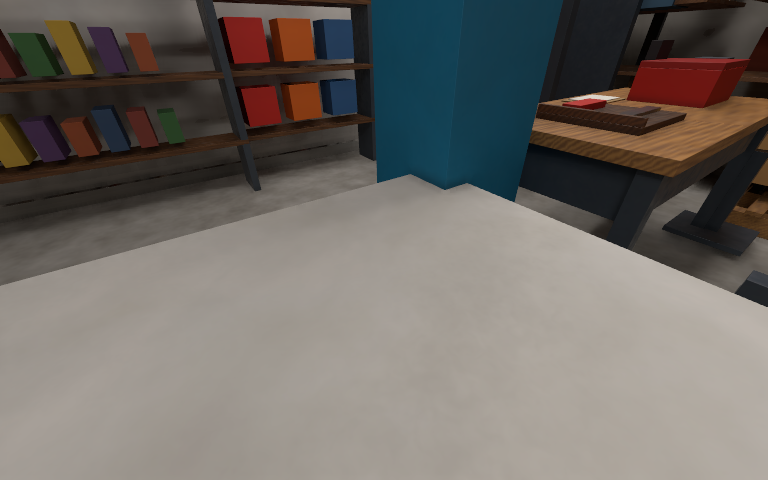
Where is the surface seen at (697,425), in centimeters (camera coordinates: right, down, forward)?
(37.1, 22.0, 35.6)

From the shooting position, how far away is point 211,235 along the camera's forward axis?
0.738m

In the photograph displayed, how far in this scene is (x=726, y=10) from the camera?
9.847ft

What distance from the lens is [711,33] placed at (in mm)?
3126

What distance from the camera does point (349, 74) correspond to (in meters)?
3.438

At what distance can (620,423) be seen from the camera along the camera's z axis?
360mm

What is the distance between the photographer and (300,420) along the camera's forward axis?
0.369 meters

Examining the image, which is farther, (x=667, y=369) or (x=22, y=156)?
(x=22, y=156)

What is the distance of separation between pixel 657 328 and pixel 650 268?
7.10 inches

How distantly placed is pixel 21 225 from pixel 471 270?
3.454m

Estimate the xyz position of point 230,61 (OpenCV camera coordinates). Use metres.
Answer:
(-1.261, -1.467, 2.471)

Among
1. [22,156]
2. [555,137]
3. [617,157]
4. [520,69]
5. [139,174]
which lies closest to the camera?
[520,69]

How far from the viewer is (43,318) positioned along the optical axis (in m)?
0.518

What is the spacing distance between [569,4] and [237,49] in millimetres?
2429

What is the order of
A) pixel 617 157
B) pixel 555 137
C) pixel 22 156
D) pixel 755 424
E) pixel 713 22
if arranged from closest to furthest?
pixel 755 424, pixel 617 157, pixel 555 137, pixel 22 156, pixel 713 22

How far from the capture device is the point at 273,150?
3.344m

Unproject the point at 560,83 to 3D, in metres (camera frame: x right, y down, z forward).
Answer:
(1.823, -1.616, 3.106)

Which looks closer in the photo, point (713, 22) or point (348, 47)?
point (348, 47)

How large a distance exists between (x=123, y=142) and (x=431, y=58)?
243.1 cm

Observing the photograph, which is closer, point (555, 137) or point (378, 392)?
point (378, 392)

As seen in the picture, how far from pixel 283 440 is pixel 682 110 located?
204.3 centimetres

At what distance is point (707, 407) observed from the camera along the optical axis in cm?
37.3

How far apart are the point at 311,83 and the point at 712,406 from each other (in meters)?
3.087
